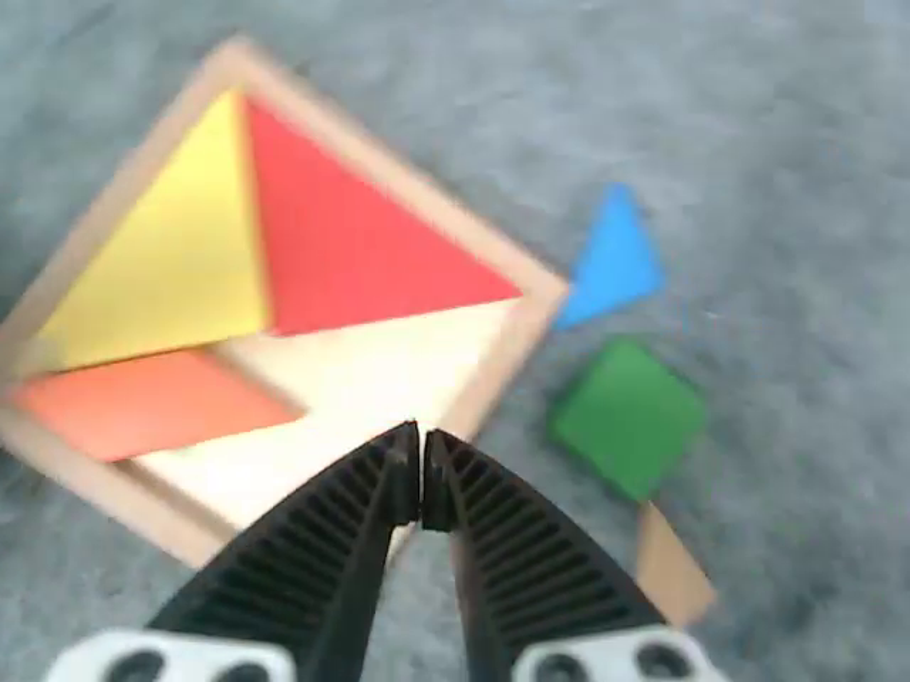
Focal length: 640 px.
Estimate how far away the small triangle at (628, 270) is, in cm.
18.6
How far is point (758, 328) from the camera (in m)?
0.195
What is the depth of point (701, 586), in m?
0.188
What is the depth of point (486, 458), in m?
0.113
